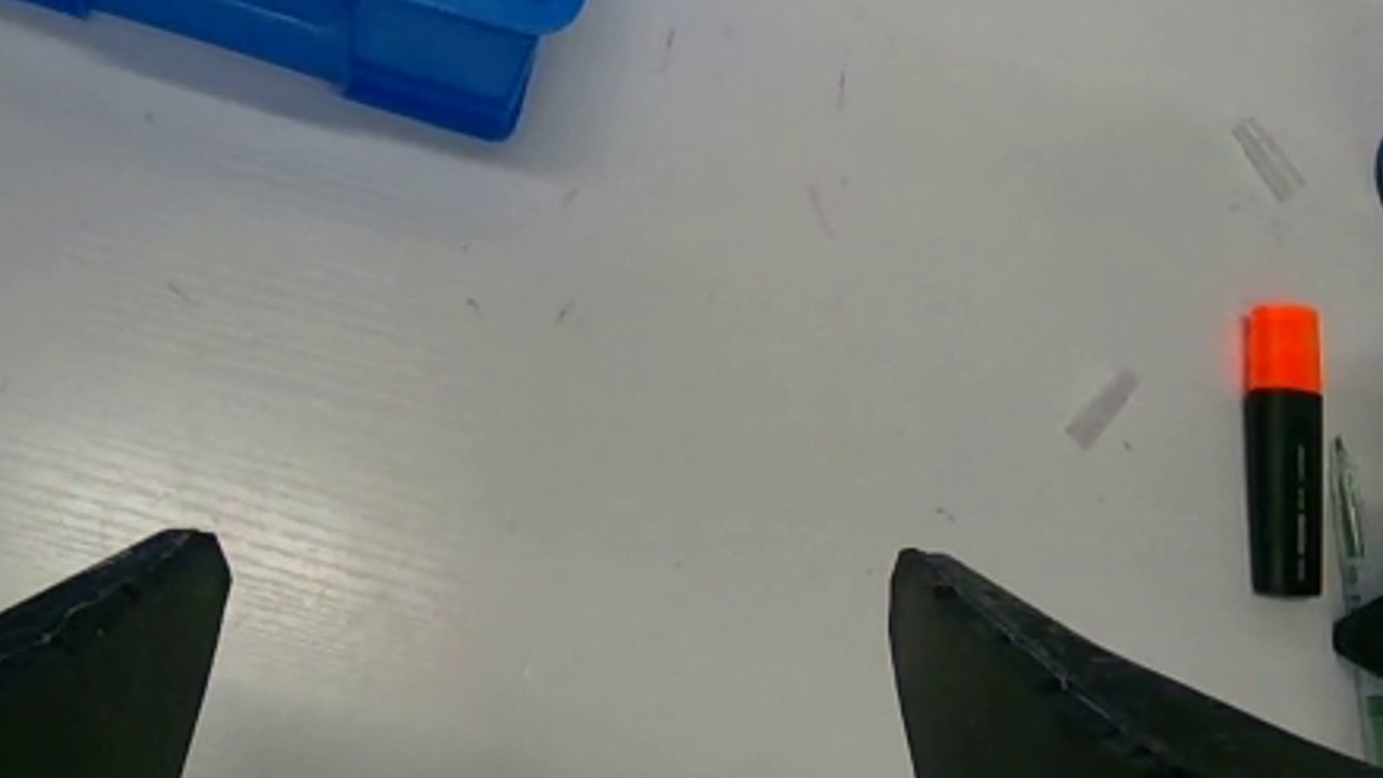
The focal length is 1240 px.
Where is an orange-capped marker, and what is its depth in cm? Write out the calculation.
Position in the image: (1280, 338)
Opposite edges: (1283, 307), (1283, 596)
Apparent span = 596 − 307 = 289 px
Physical span ≈ 10.4 cm
Depth = focal length × physical span ÷ apparent span = 1240 × 10.4 ÷ 289 = 44.6 cm
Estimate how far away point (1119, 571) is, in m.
0.424
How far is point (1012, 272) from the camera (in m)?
0.438
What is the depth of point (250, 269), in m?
0.375
